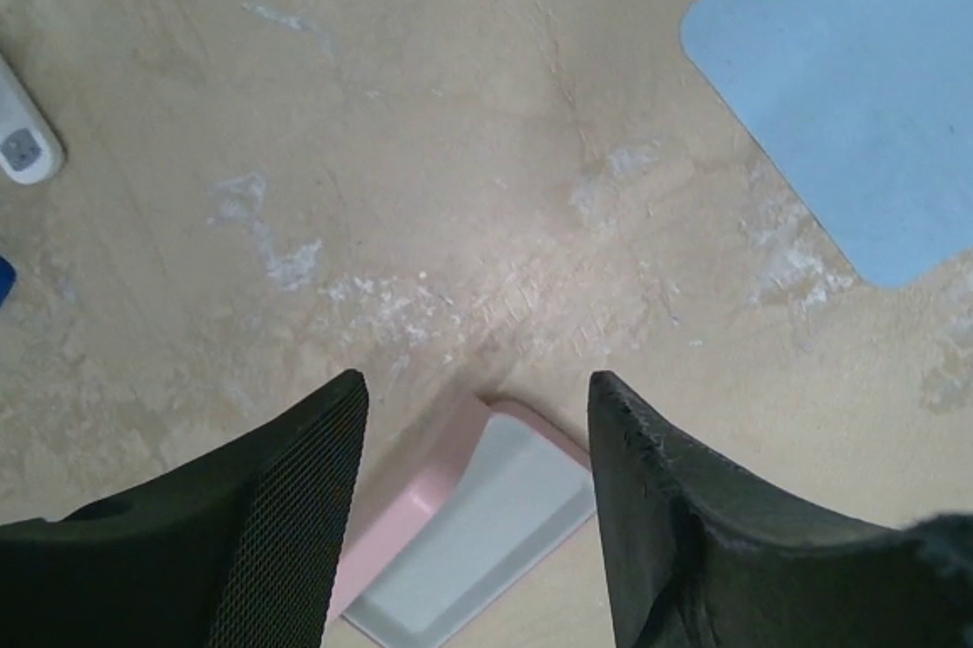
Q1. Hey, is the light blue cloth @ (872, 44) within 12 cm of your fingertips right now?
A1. No

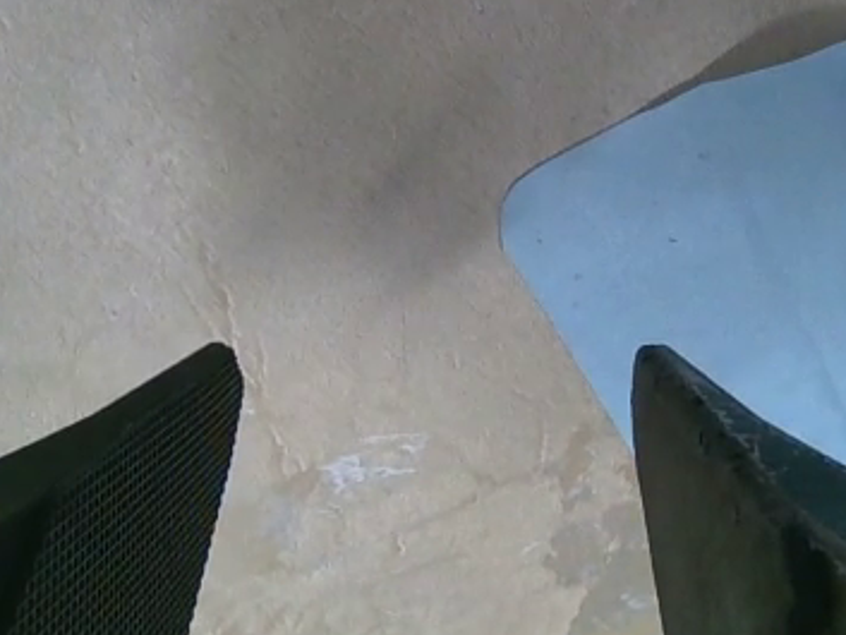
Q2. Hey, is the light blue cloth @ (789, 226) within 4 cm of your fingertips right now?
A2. No

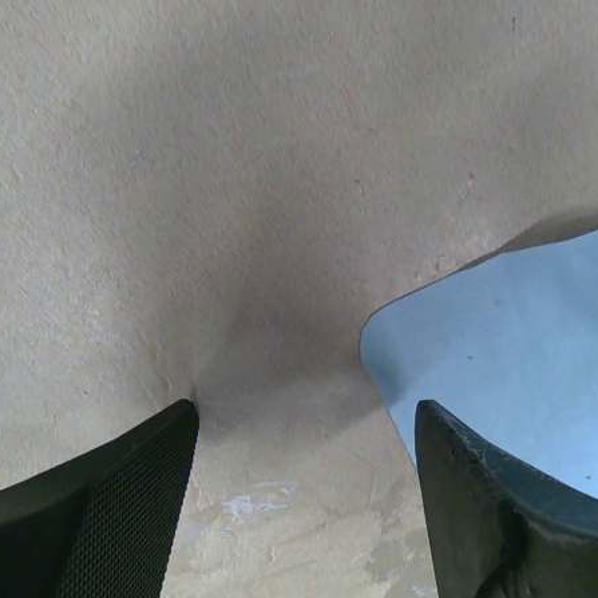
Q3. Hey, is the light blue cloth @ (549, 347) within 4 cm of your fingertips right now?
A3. No

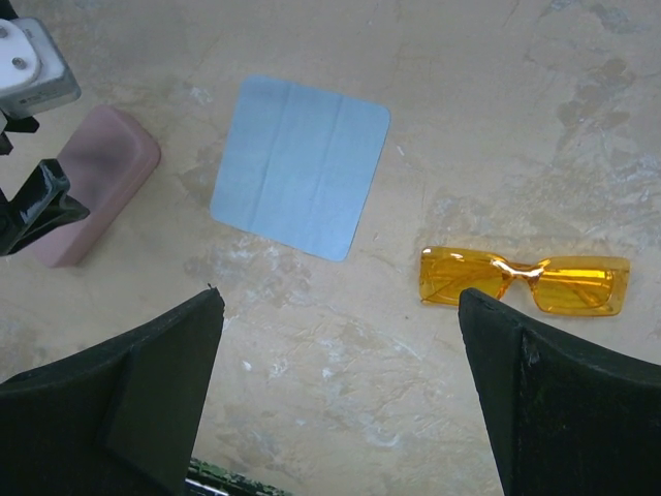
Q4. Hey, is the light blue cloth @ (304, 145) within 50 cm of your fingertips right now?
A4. Yes

